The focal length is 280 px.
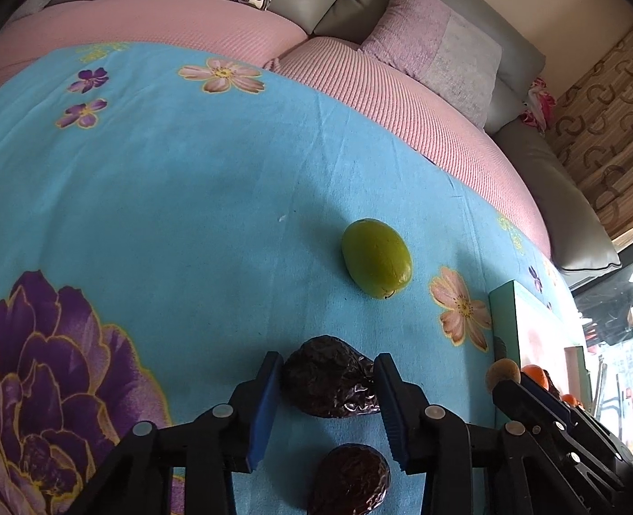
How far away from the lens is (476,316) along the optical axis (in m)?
0.21

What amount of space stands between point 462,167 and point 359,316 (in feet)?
1.19

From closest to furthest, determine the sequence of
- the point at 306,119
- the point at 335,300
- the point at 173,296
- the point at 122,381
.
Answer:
the point at 122,381 → the point at 173,296 → the point at 335,300 → the point at 306,119

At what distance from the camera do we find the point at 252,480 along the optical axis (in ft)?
0.28

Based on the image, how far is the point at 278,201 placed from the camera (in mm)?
169

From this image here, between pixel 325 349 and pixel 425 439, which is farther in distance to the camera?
pixel 325 349

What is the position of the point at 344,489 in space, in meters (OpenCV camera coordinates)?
(0.010, 0.089, 0.078)

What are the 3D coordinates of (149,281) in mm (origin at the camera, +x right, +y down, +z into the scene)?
(-77, 9, 111)

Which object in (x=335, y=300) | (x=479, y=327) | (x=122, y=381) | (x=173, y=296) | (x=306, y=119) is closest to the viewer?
(x=122, y=381)

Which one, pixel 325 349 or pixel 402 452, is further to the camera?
pixel 325 349

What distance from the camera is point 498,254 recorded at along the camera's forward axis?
0.28 meters

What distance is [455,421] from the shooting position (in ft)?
0.21

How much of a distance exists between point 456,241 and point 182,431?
26.8 centimetres

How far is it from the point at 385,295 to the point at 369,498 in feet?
0.36

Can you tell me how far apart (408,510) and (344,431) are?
70 millimetres

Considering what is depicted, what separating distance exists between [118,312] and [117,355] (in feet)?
0.06

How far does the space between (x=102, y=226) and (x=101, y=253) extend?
0.02m

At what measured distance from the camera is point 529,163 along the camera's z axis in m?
0.65

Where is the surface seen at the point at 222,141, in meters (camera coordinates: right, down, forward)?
(-0.065, -0.082, 0.174)

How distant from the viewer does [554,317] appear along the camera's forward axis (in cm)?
24.2

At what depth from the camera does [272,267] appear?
14.5 centimetres

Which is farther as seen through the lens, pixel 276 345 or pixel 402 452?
pixel 276 345

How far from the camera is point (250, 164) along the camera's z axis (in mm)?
175
